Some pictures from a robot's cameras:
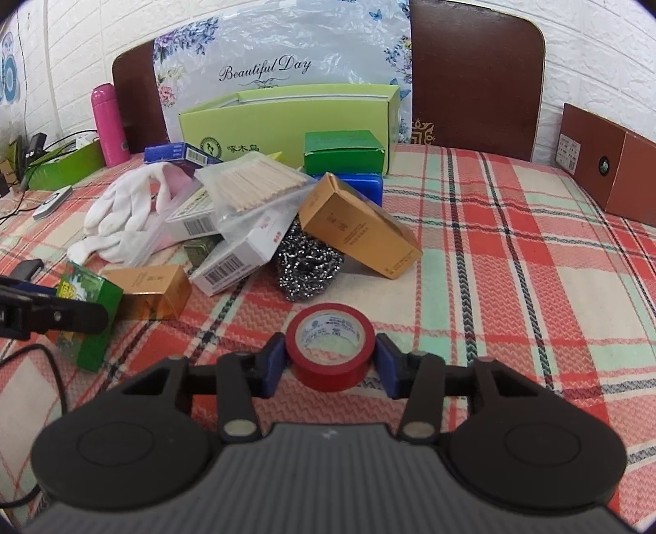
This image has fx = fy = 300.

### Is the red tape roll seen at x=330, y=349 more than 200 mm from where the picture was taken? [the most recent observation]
nope

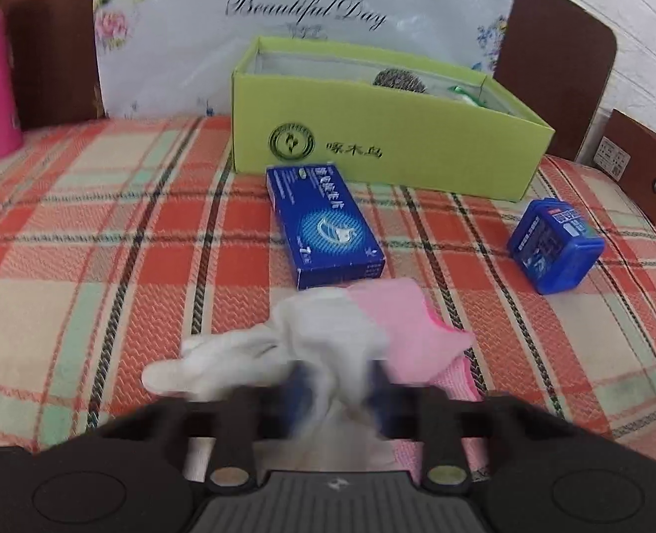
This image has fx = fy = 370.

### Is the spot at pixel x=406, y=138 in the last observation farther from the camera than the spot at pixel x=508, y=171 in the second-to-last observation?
nope

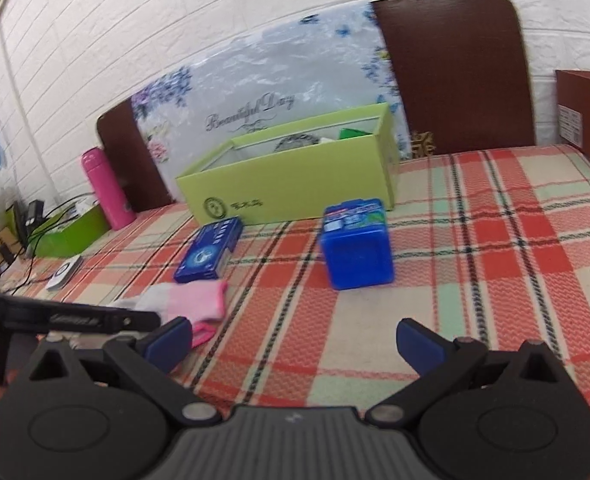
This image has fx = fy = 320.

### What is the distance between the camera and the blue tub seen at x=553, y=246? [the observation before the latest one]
approximately 232 mm

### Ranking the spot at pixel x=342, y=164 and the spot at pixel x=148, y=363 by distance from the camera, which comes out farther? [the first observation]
the spot at pixel x=342, y=164

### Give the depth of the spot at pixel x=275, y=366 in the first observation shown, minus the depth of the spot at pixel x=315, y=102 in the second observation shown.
-148 mm

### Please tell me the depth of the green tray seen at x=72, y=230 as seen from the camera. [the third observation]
approximately 589 mm

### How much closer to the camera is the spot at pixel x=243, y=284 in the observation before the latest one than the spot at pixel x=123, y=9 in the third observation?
239 mm

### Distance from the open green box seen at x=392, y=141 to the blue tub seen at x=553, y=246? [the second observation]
approximately 150 mm

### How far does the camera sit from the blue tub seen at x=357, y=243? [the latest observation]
approximately 241 mm

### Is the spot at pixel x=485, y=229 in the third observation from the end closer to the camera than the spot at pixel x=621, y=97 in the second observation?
yep

